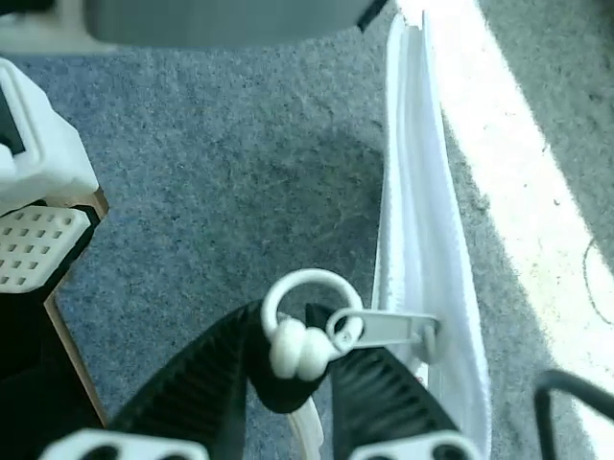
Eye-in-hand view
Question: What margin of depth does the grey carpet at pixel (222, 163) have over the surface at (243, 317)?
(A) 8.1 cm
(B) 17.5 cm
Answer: B

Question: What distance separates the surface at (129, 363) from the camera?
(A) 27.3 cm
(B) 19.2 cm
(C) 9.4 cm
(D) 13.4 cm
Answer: A

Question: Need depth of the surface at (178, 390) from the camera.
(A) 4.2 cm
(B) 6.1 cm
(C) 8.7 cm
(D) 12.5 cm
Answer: C

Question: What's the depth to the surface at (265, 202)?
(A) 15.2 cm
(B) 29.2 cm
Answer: B

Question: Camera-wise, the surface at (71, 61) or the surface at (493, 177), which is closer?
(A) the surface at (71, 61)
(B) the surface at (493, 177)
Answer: A

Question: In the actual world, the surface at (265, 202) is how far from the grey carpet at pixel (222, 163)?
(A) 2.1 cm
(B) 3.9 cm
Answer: B

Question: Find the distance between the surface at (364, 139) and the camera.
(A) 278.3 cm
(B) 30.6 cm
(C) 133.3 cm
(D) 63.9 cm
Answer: B

